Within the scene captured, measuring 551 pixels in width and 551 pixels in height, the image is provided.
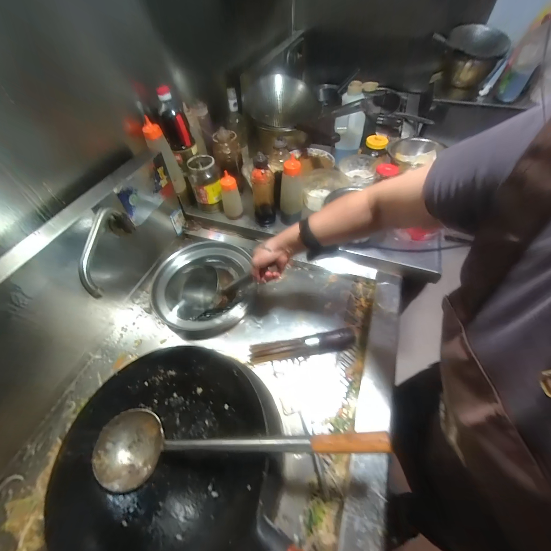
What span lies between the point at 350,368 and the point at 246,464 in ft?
1.028

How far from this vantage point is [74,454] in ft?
1.477

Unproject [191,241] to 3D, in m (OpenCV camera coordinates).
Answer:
(-0.316, -0.128, 0.927)

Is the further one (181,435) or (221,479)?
(181,435)

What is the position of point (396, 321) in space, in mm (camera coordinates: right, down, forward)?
(322, 122, 659)

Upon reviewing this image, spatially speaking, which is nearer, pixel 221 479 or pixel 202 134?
pixel 221 479

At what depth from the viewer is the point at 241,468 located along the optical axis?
491 millimetres

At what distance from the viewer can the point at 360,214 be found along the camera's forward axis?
1.374ft

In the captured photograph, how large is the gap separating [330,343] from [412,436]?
30.1 cm

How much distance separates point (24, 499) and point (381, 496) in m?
0.696

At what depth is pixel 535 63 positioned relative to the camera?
1.094m

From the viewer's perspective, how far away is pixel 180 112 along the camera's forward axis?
0.737 m

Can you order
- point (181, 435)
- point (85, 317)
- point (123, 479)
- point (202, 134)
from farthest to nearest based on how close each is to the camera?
1. point (202, 134)
2. point (85, 317)
3. point (181, 435)
4. point (123, 479)

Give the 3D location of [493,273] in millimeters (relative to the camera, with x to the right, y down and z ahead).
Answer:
(197, -2, 223)

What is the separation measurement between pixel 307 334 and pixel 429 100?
67.00 inches

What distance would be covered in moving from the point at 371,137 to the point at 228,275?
71.4 centimetres

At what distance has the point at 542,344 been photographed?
18.5 centimetres

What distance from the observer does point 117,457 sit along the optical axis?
1.569 ft

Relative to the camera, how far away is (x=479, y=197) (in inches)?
9.13

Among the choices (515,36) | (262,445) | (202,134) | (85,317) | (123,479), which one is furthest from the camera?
(515,36)

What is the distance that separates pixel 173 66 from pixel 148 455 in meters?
1.496

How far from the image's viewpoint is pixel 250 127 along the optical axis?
100.6cm
